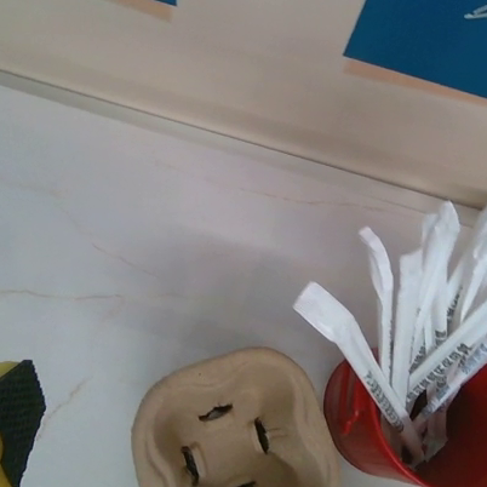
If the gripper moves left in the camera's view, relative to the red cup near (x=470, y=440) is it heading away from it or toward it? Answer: away from it
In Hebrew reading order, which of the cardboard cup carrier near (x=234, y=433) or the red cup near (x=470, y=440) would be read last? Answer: the cardboard cup carrier
